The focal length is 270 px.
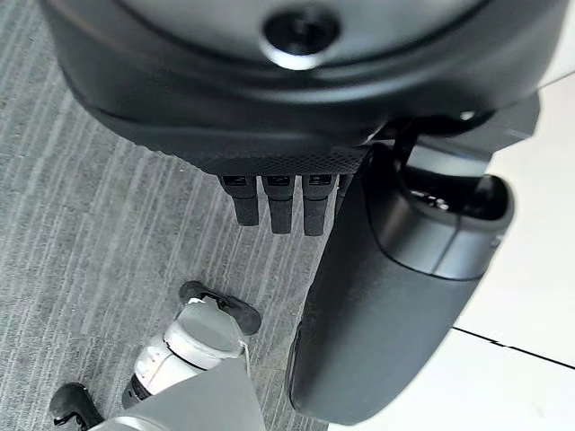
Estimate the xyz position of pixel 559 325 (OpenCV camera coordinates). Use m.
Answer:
(0.296, 0.115, 0.308)

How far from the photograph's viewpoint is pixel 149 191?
510 mm

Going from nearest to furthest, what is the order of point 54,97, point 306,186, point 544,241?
point 306,186
point 544,241
point 54,97

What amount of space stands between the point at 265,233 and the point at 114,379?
0.395m

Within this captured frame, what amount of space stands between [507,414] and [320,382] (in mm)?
388

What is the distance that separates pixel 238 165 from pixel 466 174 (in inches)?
3.20

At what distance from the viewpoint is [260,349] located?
58.7 centimetres

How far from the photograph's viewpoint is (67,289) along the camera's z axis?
1.586 feet

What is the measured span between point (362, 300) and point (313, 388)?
1.64 inches

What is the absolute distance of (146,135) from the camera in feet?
0.197

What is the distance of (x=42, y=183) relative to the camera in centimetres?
46.2

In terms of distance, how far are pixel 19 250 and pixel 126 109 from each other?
608mm

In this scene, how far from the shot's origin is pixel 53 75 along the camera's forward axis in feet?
1.505

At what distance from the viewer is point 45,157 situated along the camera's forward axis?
1.511ft

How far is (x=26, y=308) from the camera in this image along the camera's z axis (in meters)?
0.466

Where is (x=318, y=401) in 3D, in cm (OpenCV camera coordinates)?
(0.6, 5.9, 9.1)

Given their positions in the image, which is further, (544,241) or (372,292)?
(544,241)

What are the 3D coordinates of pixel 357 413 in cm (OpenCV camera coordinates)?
(1.9, 6.3, 9.1)

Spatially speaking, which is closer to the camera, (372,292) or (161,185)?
(372,292)

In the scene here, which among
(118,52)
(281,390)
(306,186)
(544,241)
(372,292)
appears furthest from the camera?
(281,390)

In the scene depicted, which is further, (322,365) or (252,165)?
(252,165)

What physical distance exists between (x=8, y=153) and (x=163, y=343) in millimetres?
449

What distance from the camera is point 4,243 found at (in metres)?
0.452
